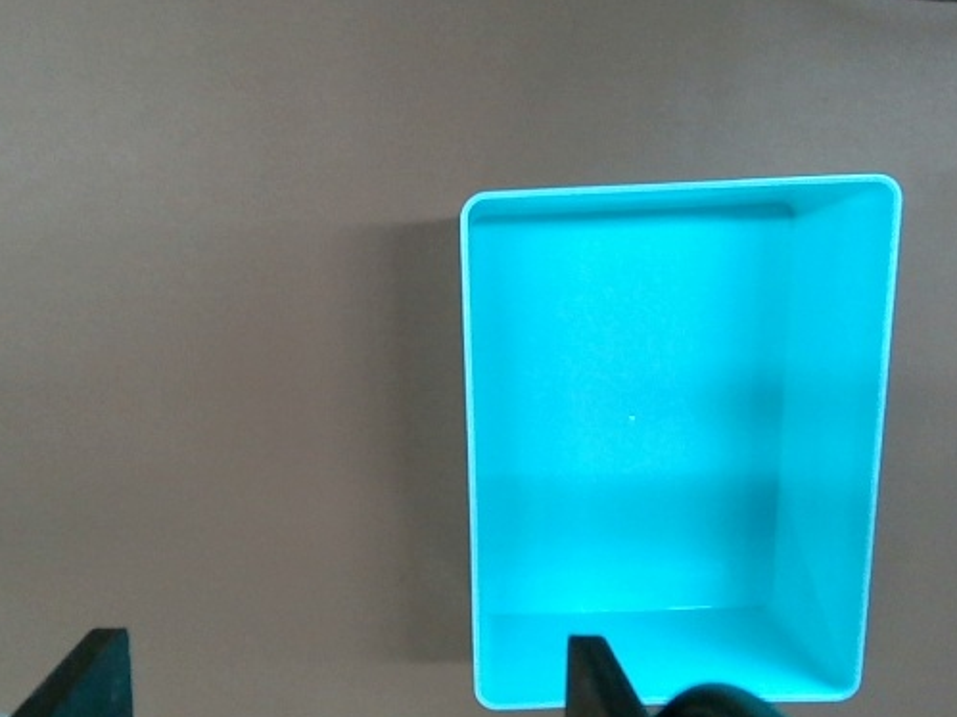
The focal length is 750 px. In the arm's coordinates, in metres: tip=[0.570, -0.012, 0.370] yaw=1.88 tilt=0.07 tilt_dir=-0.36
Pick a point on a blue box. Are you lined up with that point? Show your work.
Blue box: at (677, 342)
Going straight down, the gripper lands at: (406, 373)
Gap right in the picture ≈ 0.190 m
Gap up in the picture ≈ 0.022 m
Picture right, in the arm's axes = (cos(yaw), sin(yaw)) = (cos(1.88), sin(1.88)) = (-0.304, 0.953)
Picture up, in the arm's axes = (-sin(yaw), cos(yaw)) = (-0.953, -0.304)
Move = gap right × picture right + gap up × picture up = 0.190 × (-0.304, 0.953) + 0.022 × (-0.953, -0.304) = (-0.079, 0.174) m
New position = tip + move = (0.570, -0.012) + (-0.079, 0.174) = (0.491, 0.162) m
Distance to move = √((-0.079)² + 0.174²) = 0.191 m
Lined up (within 0.02 m)? 0.191 ≥ 0.02, so no
